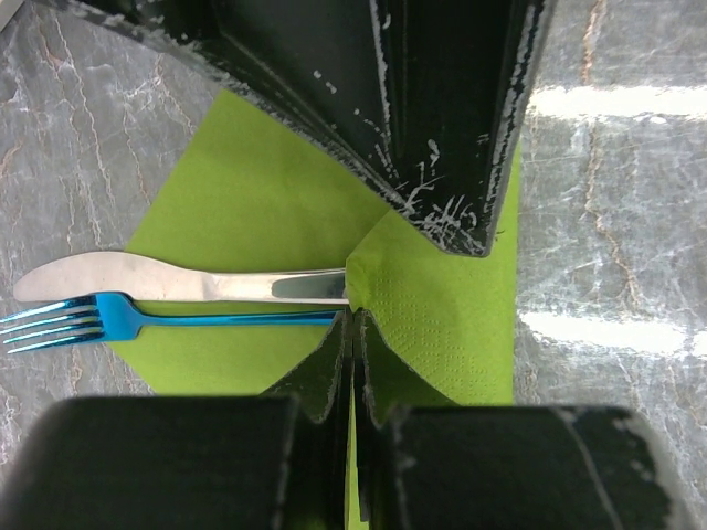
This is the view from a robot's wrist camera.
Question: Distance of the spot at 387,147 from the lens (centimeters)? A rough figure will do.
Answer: 9 cm or so.

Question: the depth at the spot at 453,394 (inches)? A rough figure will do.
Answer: It's about 6 in away.

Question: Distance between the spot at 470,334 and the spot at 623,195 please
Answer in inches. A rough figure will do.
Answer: About 3 in, straight-line.

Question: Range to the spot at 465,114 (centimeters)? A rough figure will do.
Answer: Roughly 8 cm.

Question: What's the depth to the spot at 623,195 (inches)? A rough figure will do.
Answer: It's 6 in away.

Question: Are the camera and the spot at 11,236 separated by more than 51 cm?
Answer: no

